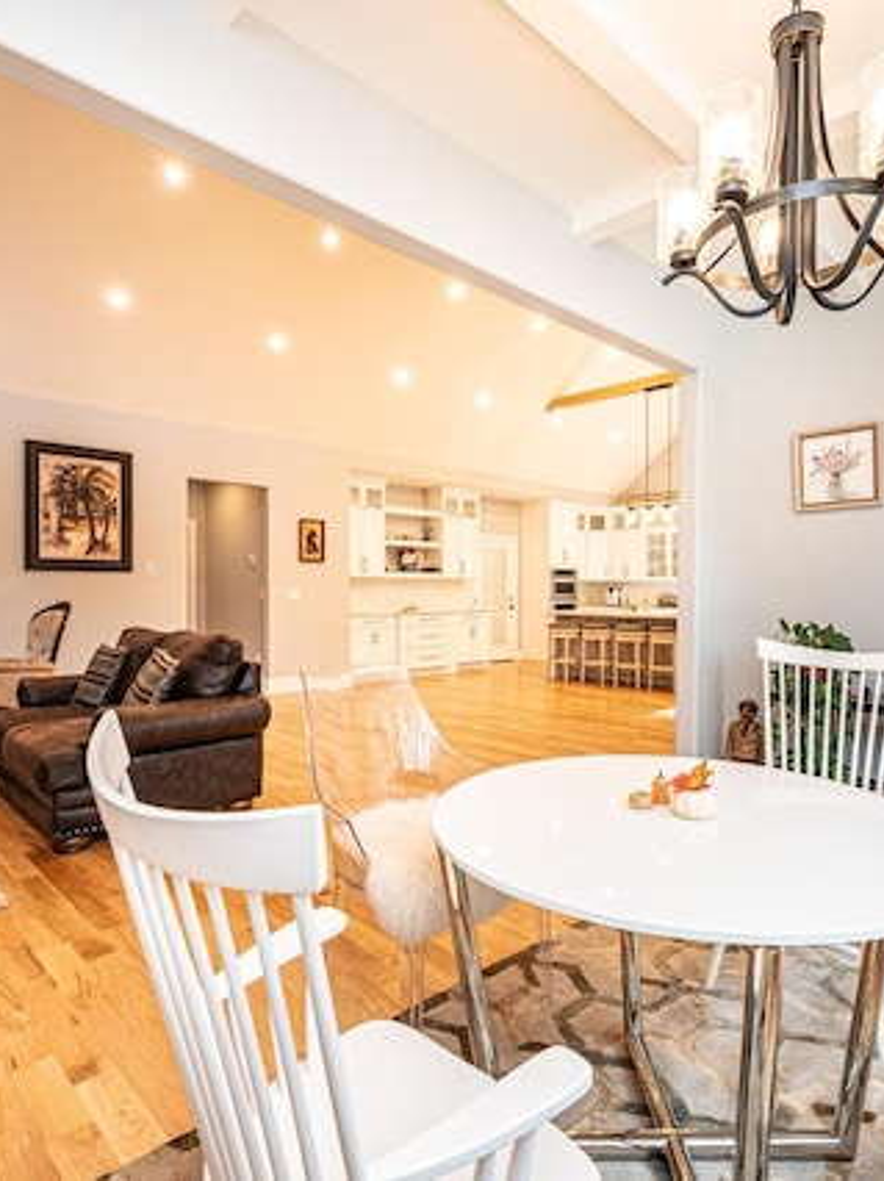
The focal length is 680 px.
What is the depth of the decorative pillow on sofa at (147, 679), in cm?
349.4
